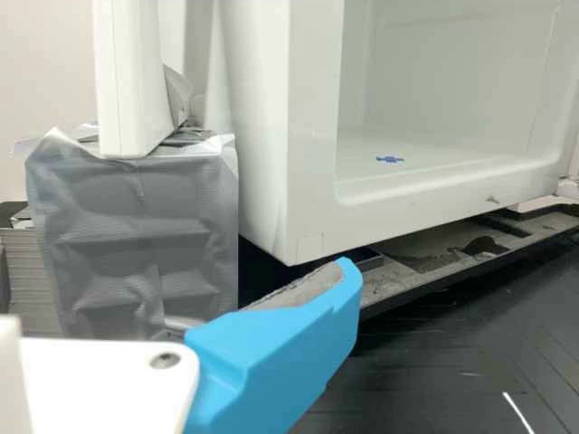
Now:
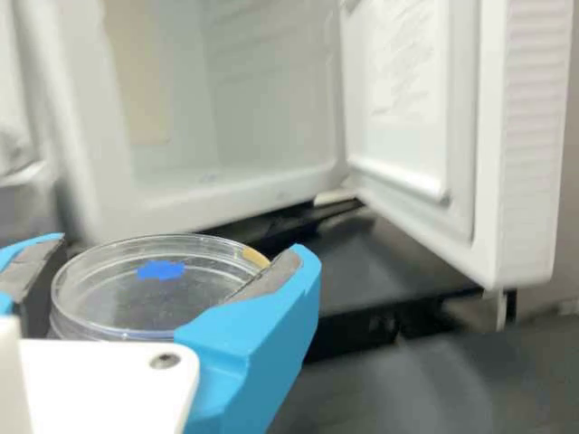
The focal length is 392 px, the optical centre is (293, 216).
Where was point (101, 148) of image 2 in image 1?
[307, 119]
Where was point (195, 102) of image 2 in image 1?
[351, 53]
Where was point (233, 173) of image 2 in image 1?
[410, 154]
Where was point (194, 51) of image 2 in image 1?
out of view
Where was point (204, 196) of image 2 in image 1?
[409, 195]
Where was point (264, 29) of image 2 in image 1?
out of view
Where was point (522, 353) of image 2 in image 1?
out of view
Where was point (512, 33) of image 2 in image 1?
out of view
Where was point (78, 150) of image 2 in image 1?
[275, 119]
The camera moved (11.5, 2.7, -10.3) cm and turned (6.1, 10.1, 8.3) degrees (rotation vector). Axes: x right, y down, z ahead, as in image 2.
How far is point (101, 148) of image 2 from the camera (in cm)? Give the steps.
Match in image 1: (307, 119)
Lens distortion: small
Corrected for the turn = (307, 119) rotated by (-6.1, -10.1, -8.3) degrees = (227, 165)
Parallax in x = 227 - 101 = 126 px
Pixels from centre = 227 - 293 = -66 px
Depth = (focal length * move right - pixels from centre * move ahead) / parallax = (392 * 11.5 - (-66) * (-10.3)) / 126 = (4508 - 679.8) / 126 = 3828.2 / 126 = 30.4 cm
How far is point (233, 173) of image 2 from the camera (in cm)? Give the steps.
Match in image 1: (410, 154)
Lens distortion: small
Corrected for the turn = (410, 154) rotated by (-6.1, -10.1, -8.3) degrees = (330, 187)
Parallax in x = 330 - 233 = 97 px
Pixels from centre = 330 - 293 = 37 px
Depth = (focal length * move right - pixels from centre * move ahead) / parallax = (392 * 11.5 - 37 * (-10.3)) / 97 = (4508 - (-381.1)) / 97 = 4889.1 / 97 = 50.4 cm
